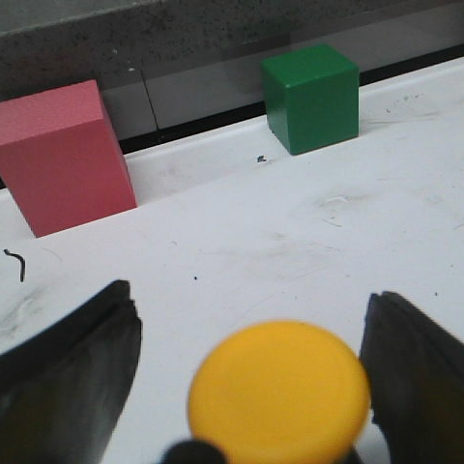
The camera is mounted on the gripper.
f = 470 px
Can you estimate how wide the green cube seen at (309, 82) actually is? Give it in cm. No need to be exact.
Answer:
around 6 centimetres
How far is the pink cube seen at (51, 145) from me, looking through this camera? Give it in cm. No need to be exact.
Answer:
around 25 centimetres
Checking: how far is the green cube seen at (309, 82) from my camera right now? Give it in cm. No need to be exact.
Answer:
around 28 centimetres
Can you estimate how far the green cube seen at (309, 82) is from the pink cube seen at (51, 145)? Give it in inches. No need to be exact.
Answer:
around 6 inches
